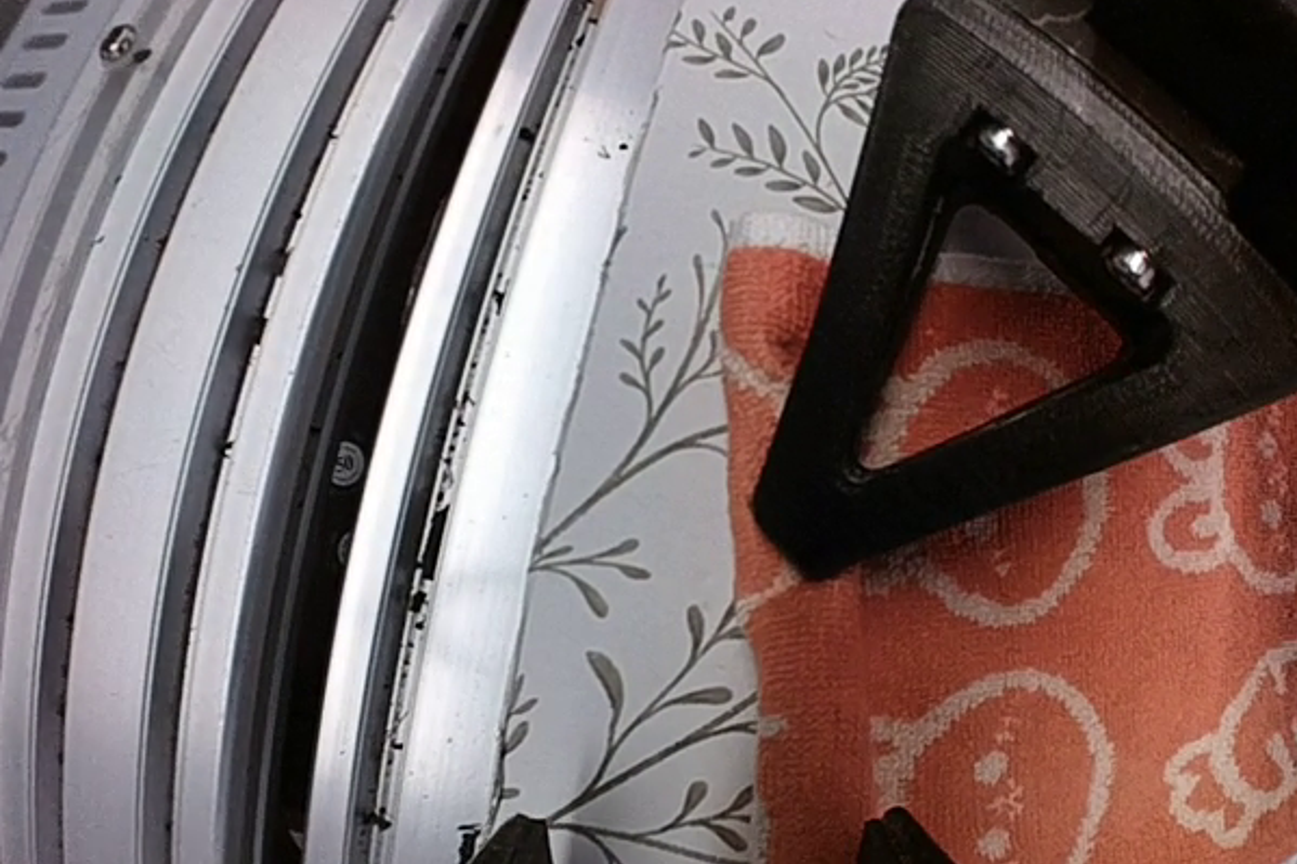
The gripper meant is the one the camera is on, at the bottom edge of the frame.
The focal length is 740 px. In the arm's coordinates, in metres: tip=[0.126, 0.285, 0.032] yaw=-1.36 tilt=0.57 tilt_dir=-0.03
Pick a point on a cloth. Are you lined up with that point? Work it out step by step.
Cloth: at (1105, 681)
Going straight down, the gripper lands at: (684, 790)
Error right in the image ≈ 0.078 m
Error up in the image ≈ 0.014 m
Image right, in the arm's axes = (cos(yaw), sin(yaw)) = (cos(-1.36), sin(-1.36)) = (0.209, -0.978)
Image up, in the arm's axes = (-sin(yaw), cos(yaw)) = (0.978, 0.209)
Move = error right × image right + error up × image up = 0.078 × (0.209, -0.978) + 0.014 × (0.978, 0.209) = (0.030, -0.073) m
New position = tip + move = (0.126, 0.285) + (0.030, -0.073) = (0.156, 0.212) m
Distance to move = √(0.030² + (-0.073)²) = 0.079 m
Lined up (within 0.02 m)? 0.079 ≥ 0.02, so no
